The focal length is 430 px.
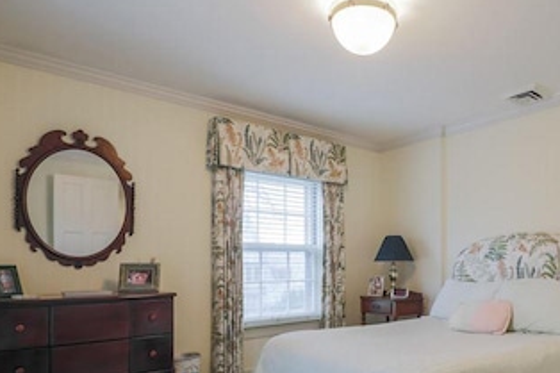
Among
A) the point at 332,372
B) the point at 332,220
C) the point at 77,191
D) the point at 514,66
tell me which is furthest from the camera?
the point at 332,220

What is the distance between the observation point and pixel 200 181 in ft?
12.9

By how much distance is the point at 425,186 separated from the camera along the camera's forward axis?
4404mm

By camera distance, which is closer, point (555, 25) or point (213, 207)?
point (555, 25)

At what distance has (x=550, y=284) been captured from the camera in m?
2.72

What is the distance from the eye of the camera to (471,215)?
12.8 feet

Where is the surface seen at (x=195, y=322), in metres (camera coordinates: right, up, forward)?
(-0.67, -1.15, 3.70)

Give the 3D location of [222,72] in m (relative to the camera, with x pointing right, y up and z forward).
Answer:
(-0.36, 0.79, 3.40)

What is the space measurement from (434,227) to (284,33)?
2.51m

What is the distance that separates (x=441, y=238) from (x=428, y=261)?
30 centimetres

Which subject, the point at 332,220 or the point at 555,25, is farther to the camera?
the point at 332,220

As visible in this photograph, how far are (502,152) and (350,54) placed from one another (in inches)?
70.4

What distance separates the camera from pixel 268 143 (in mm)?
4182

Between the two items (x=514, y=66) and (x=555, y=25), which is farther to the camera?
(x=514, y=66)

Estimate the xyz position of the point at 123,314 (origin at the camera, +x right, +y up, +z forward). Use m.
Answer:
(-0.99, -0.87, 3.01)

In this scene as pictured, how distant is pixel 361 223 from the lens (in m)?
4.76

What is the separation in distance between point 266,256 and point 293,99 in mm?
1456

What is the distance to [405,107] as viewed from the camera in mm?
3829

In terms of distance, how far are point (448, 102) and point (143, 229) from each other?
8.84 feet

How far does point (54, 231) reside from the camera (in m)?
3.33

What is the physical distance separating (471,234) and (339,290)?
143 cm

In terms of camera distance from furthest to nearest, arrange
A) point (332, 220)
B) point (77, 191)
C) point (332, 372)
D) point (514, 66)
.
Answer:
point (332, 220), point (77, 191), point (514, 66), point (332, 372)

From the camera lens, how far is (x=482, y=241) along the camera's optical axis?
12.0 ft
